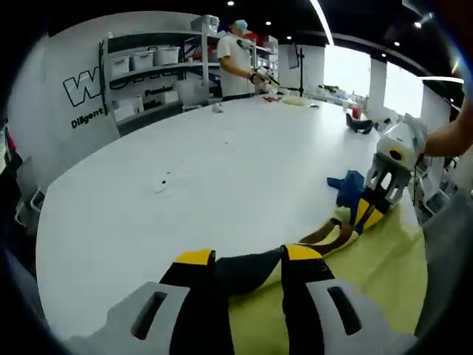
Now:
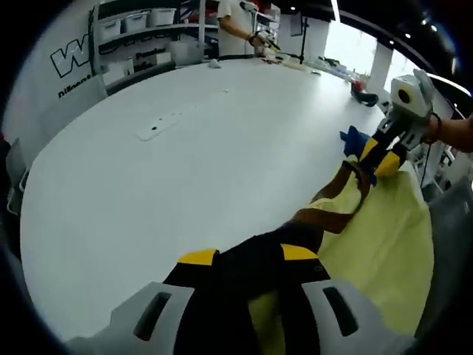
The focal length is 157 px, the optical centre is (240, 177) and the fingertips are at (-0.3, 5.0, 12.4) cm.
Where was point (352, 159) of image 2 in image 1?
[342, 211]
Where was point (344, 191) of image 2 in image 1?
[327, 238]
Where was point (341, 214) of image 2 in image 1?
[325, 245]
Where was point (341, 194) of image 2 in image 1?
[324, 240]
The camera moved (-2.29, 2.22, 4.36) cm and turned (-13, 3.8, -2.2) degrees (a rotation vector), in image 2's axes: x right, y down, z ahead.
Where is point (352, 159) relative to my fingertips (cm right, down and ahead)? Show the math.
In image 1: (342, 211)
Lens distortion: too large to triangulate
Depth ~ 20.0 cm
Right of the camera ~ 17.7 cm
Down from the camera ~ -2.8 cm
Offset = (right, down, depth) - fingertips = (17.7, -2.8, 20.0) - (-0.3, 5.0, 12.4) = (18.0, -7.8, 7.6) cm
If I closed now, would that point be between the fingertips? no
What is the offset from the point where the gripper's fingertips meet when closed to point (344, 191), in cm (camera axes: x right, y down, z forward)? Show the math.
In image 1: (327, 238)
Lens distortion: too large to triangulate
Depth ~ 15.4 cm
Right of the camera ~ 12.3 cm
Down from the camera ~ 1.6 cm
Offset = (right, down, depth) - fingertips = (12.3, 1.6, 15.4) - (-0.3, 5.0, 12.4) = (12.6, -3.4, 3.0) cm
If I closed now, would that point be between the fingertips? no
